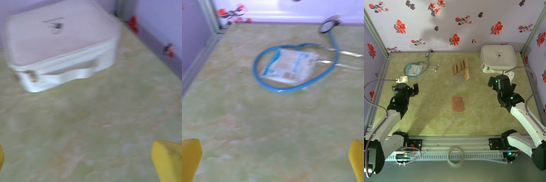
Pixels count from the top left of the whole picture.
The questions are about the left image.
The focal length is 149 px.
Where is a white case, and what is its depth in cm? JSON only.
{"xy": [61, 41], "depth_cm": 32.2}
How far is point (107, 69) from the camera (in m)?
0.383
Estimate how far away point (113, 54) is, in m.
0.350
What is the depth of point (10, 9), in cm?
42.3
